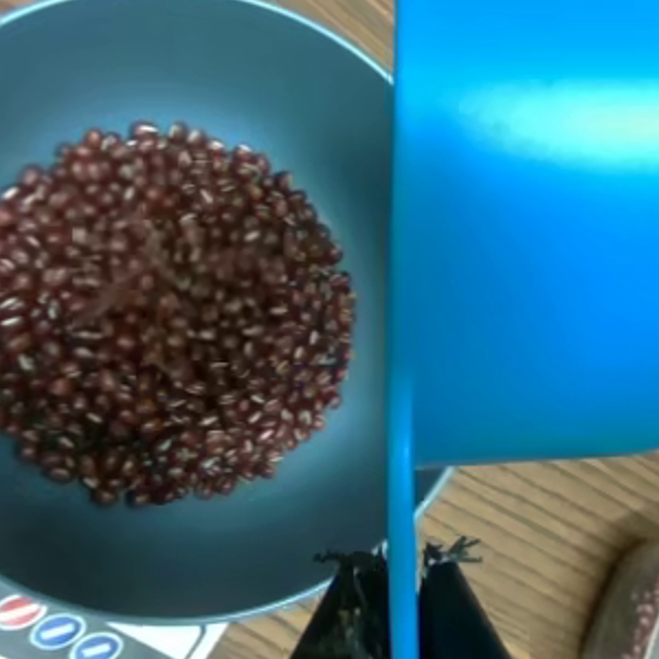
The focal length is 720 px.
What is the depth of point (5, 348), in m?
0.203
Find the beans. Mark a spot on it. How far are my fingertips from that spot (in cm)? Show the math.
Where the fingertips would meet: pixel (416, 592), depth ≈ 9.5 cm
Beans: pixel (150, 315), depth ≈ 22.1 cm
Forward = object depth - fingertip depth = 22.1 - 9.5 = 12.6 cm
Right of the fingertips ≈ -8.3 cm
Down from the fingertips ≈ -4.0 cm
Total distance = √(forward² + right² + down²) = √(12.6² + (-8.3)² + (-4.0)²) = 15.6 cm
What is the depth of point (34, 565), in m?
0.172
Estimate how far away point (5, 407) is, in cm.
20.4
